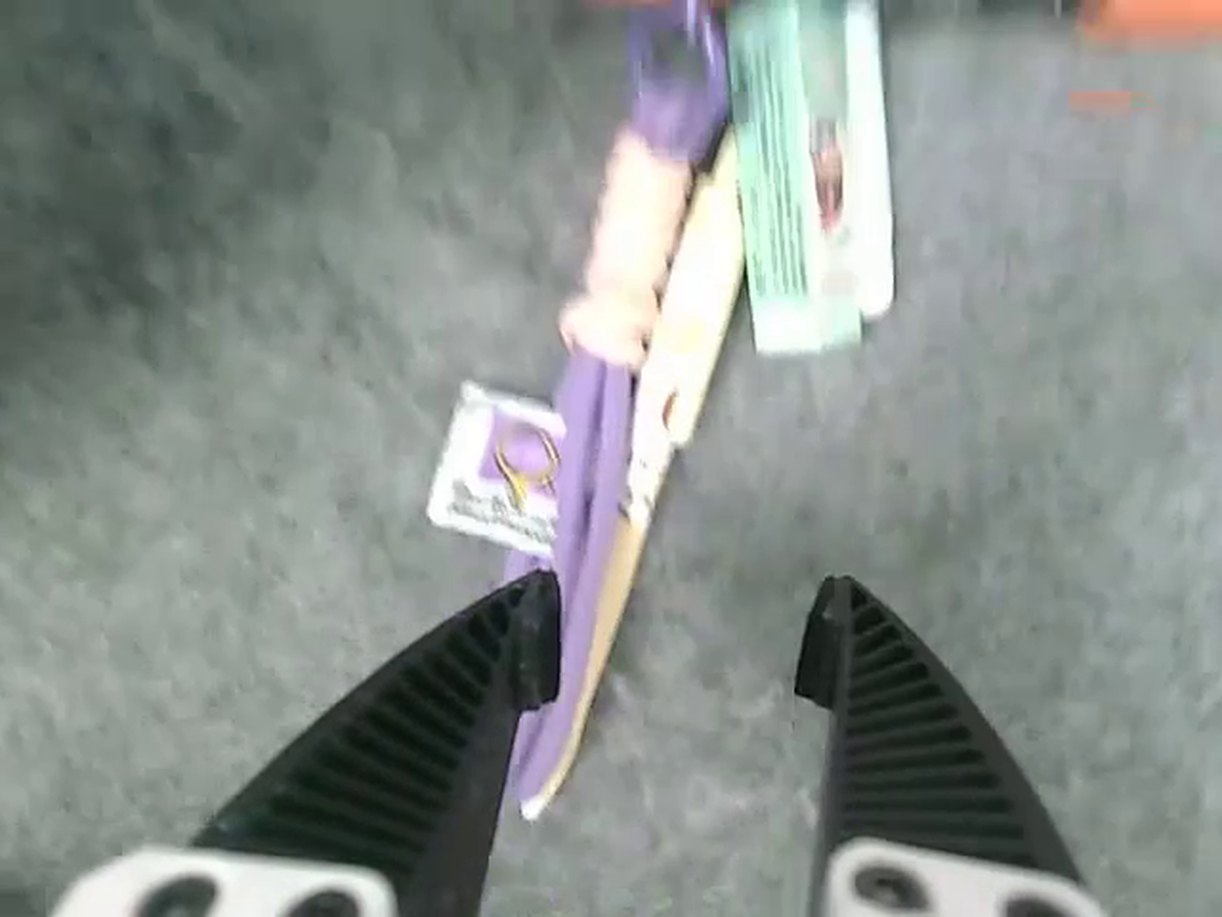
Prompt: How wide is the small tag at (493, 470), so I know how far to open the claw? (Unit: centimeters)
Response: 2.3 cm

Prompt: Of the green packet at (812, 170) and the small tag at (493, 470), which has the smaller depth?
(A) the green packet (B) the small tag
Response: A

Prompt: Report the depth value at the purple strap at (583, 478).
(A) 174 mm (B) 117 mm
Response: A

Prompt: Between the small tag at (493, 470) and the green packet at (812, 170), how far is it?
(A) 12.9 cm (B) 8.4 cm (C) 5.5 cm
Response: B

